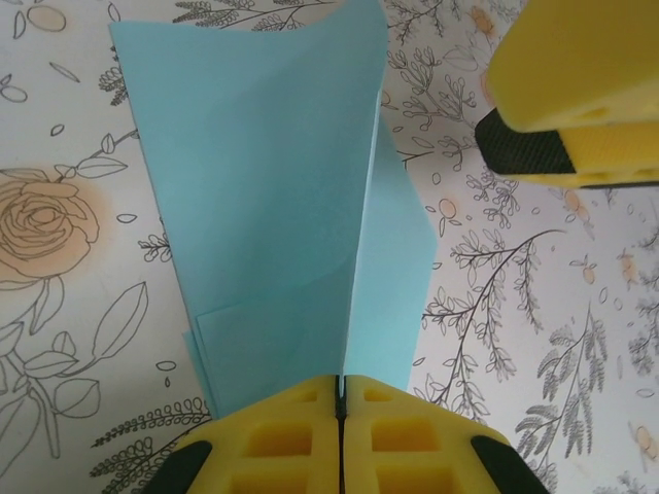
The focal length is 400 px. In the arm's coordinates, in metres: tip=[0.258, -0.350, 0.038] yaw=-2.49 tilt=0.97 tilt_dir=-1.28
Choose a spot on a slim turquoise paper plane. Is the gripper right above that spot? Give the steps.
Slim turquoise paper plane: pixel (301, 236)
Where the gripper would land: (304, 400)
Error right in the image ≈ -0.003 m
Error up in the image ≈ 0.049 m
Image right, in the arm's axes = (cos(yaw), sin(yaw)) = (cos(-2.49), sin(-2.49)) = (-0.795, -0.606)
Image up, in the arm's axes = (-sin(yaw), cos(yaw)) = (0.606, -0.795)
Move = error right × image right + error up × image up = -0.003 × (-0.795, -0.606) + 0.049 × (0.606, -0.795) = (0.032, -0.037) m
Target = tip + move = (0.258, -0.350) + (0.032, -0.037) = (0.290, -0.387) m
Distance to move = √(0.032² + (-0.037)²) = 0.049 m
Lined up (within 0.02 m)? 0.049 ≥ 0.02, so no
